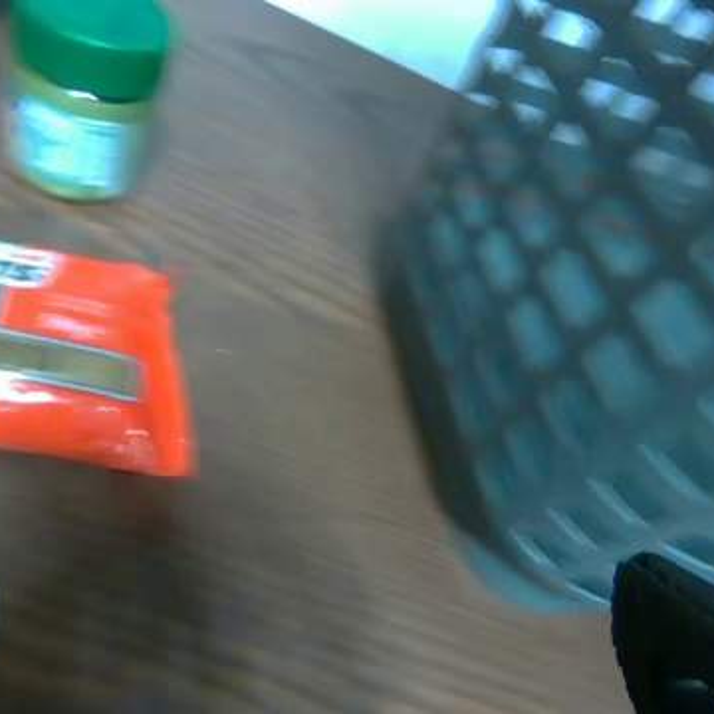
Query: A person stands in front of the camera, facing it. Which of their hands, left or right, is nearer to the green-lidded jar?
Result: right
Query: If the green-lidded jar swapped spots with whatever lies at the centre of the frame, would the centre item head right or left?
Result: left
